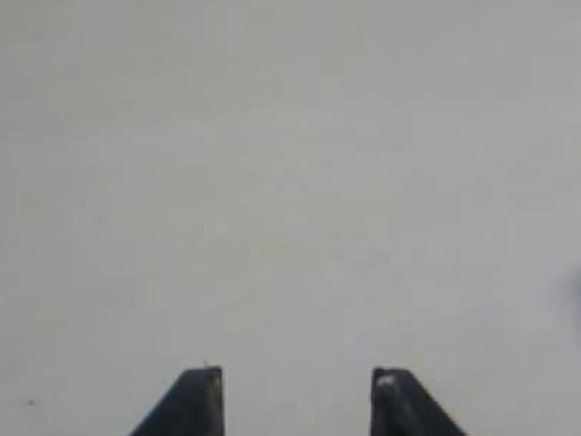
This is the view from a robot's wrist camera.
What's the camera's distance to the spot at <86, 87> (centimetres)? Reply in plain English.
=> It's roughly 35.4 centimeters from the lens.
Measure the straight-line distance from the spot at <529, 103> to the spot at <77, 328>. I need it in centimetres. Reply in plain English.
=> I'd say 24.2 centimeters.
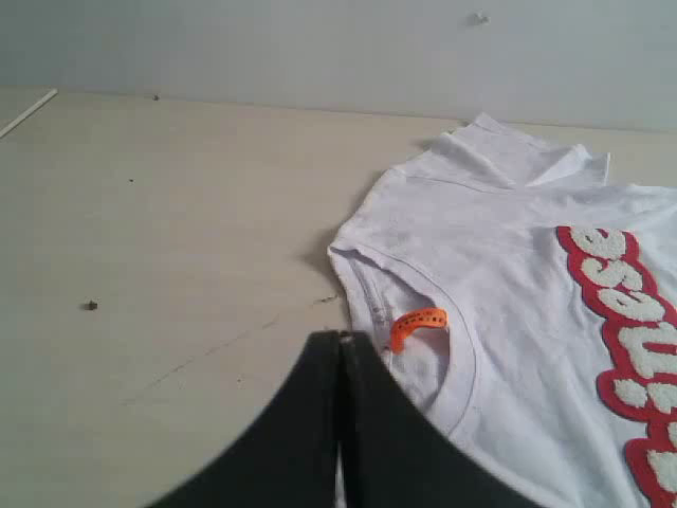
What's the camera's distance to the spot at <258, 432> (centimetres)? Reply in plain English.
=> It's roughly 7.6 centimeters from the lens.
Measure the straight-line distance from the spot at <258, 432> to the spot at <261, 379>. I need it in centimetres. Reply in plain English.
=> I'd say 25.7 centimeters.
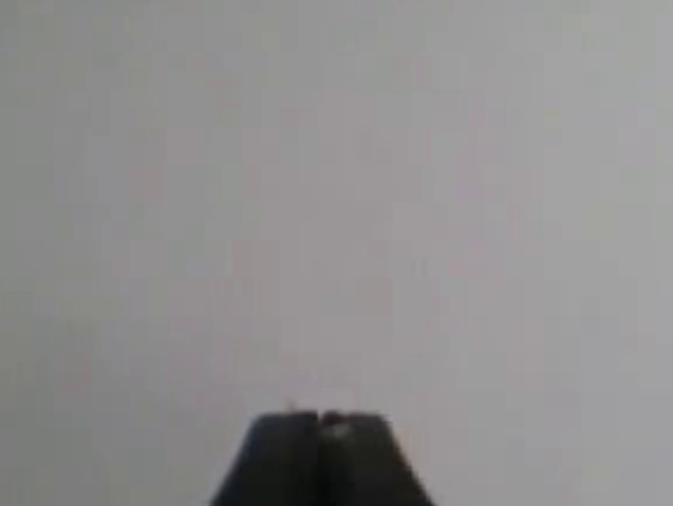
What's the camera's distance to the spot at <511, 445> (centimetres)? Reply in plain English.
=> It's roughly 31.2 centimeters from the lens.
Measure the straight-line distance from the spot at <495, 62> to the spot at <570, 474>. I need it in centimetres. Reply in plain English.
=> I'd say 11.3 centimeters.
